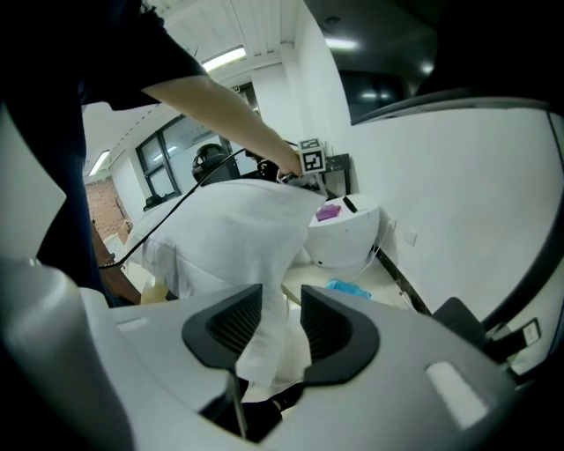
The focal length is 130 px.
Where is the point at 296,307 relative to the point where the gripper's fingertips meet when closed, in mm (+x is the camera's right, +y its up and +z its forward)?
(110, -588, 774)

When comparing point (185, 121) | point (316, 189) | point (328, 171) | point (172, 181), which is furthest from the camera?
point (172, 181)

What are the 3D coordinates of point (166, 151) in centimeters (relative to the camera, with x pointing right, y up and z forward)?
(-281.6, 168.8, 242.4)

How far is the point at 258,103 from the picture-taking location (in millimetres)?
1887

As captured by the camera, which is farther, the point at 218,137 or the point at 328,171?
the point at 218,137

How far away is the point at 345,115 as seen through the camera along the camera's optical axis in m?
0.950

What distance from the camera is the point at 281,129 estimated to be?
210.0cm

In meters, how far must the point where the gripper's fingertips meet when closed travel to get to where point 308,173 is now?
0.321

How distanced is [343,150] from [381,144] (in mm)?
596

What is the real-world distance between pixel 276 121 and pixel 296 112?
0.399 meters

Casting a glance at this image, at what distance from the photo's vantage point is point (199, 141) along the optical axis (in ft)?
7.898

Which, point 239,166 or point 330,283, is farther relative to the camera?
point 239,166

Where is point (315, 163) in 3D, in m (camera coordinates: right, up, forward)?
(0.088, 0.153, 0.331)

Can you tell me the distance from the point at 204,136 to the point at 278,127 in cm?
167.4

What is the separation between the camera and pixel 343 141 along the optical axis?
1158mm

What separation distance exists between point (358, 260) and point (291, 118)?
239.7 centimetres

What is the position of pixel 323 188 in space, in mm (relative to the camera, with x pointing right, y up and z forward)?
(129, 101, 402)

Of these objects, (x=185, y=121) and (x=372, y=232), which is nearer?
(x=372, y=232)

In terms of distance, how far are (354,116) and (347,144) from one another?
1032 mm

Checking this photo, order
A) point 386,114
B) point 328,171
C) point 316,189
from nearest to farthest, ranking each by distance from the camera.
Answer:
1. point 386,114
2. point 316,189
3. point 328,171

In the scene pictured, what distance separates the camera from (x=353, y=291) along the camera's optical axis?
770mm

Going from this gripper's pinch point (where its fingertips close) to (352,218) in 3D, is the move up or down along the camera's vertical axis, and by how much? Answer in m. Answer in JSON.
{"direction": "up", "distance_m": 0.068}

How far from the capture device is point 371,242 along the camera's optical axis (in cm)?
89.5

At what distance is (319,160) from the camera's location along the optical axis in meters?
0.325

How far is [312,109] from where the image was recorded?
5.385ft

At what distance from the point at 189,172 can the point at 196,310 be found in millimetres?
3606

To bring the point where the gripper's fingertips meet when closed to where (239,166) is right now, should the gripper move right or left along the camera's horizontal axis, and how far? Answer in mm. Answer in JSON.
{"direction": "left", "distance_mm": 931}
